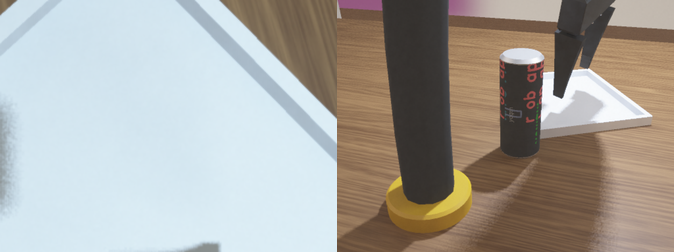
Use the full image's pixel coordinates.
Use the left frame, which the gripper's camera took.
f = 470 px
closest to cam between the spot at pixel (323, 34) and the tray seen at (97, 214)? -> The tray seen at (97, 214)
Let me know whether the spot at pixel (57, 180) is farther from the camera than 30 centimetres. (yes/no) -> No
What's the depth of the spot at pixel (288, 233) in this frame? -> 20.1 centimetres
